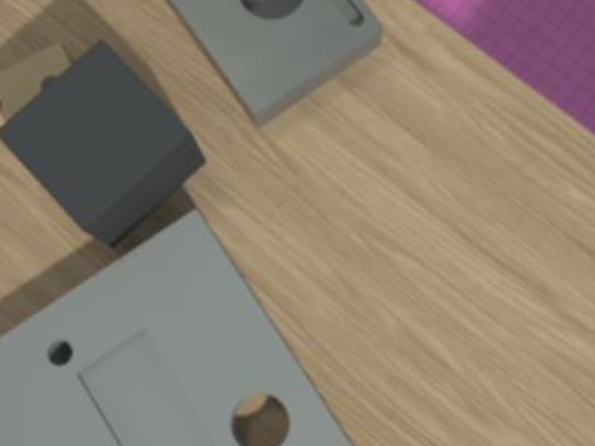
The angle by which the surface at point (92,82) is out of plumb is 90°.
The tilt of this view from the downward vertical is 9°.
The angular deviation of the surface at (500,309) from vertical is 90°.
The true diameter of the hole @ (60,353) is 15 mm.
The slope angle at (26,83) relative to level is 0°.
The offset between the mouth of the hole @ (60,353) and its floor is 26 mm.
